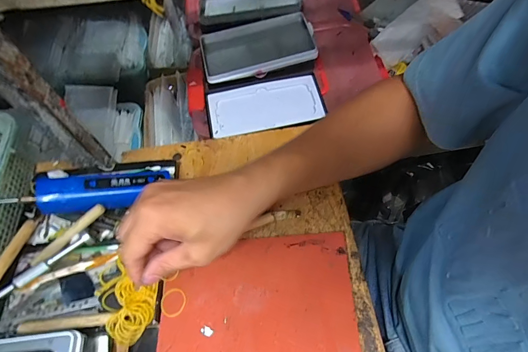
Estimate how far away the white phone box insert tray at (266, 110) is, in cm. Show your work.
Edges: (207, 116), (320, 96)
Actual span ~ 17.7 cm
Apparent span = sqrt((320 - 207)**2 + (116 - 96)**2) = 115 px
Focal length ~ 320 px
Depth = focal length * actual span / apparent span = 320 * 17.7 / 115 = 49.3 cm
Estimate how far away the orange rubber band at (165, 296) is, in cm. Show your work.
Edges: (173, 288), (173, 317)
Actual span ~ 3.2 cm
Apparent span = 317 - 288 = 29 px
Depth = focal length * actual span / apparent span = 320 * 3.2 / 29 = 35.3 cm
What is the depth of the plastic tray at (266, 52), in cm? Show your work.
Edges: (203, 62), (313, 34)
Actual span ~ 19.0 cm
Apparent span = sqrt((313 - 203)**2 + (62 - 34)**2) = 114 px
Depth = focal length * actual span / apparent span = 320 * 19.0 / 114 = 53.3 cm
